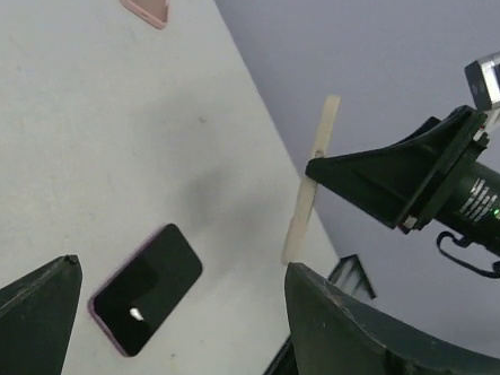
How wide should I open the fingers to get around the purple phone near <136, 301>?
7.1 cm.

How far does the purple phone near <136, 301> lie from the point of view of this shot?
43.7 cm.

